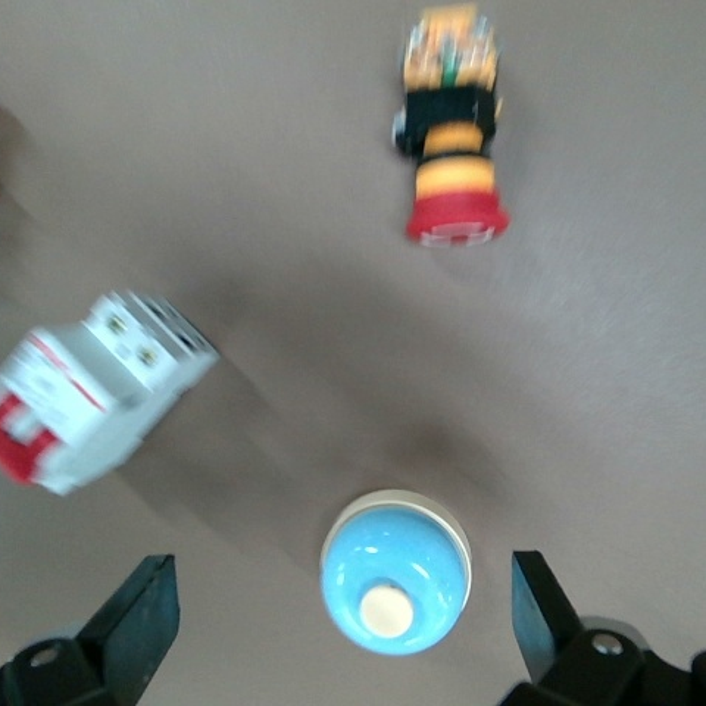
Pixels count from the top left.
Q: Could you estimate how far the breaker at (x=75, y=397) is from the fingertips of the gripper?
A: 108 millimeters.
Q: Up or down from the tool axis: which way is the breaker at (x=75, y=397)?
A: Up.
